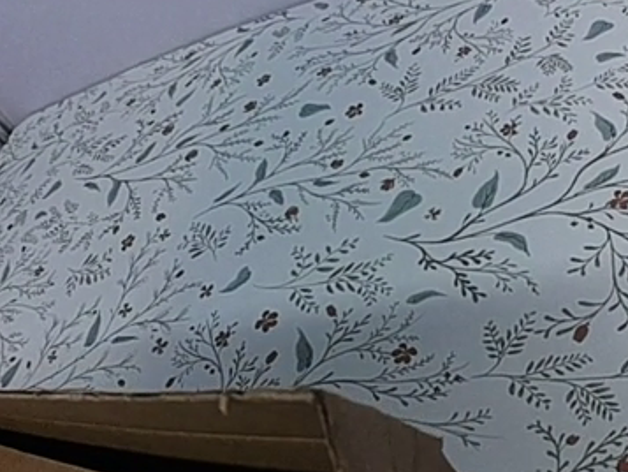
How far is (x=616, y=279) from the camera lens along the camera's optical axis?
0.305 meters

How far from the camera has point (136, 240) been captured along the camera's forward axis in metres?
0.531

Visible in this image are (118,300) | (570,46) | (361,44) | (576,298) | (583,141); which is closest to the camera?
(576,298)

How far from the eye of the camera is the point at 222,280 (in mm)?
447

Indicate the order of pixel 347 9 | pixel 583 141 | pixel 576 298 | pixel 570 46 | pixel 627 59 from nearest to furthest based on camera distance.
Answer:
pixel 576 298, pixel 583 141, pixel 627 59, pixel 570 46, pixel 347 9

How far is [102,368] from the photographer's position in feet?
1.476

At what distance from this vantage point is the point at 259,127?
548mm

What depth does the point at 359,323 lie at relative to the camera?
0.369 metres

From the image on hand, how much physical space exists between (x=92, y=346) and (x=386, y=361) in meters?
0.261

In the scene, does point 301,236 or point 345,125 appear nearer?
point 301,236

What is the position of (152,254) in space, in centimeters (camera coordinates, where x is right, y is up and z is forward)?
(-14.0, -1.6, 50.7)

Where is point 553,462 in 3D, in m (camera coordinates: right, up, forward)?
(0.115, -0.113, 0.264)

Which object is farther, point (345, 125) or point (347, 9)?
point (347, 9)

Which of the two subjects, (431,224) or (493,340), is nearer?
(493,340)

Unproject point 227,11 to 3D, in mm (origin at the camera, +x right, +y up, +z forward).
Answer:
(-111, 274, 703)

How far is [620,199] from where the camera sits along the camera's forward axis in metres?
0.333

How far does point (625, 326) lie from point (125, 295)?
15.06 inches

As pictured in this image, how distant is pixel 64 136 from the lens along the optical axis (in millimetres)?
756

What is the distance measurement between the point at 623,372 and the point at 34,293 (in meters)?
0.527

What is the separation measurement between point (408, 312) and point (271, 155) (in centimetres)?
21.5

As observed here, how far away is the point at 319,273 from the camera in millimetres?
408

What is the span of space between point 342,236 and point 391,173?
2.43 inches

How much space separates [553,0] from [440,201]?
0.794 feet
